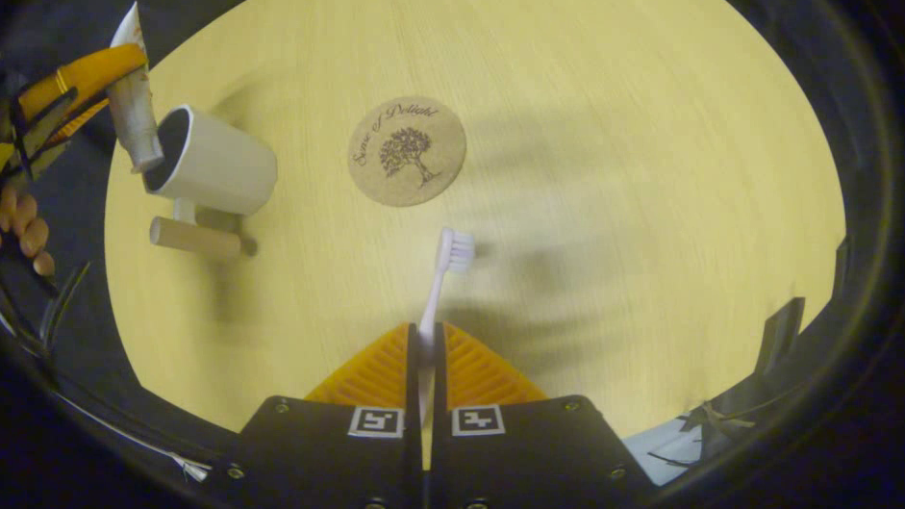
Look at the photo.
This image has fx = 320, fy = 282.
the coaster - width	9 cm
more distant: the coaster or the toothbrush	the coaster
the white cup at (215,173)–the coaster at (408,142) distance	14 cm
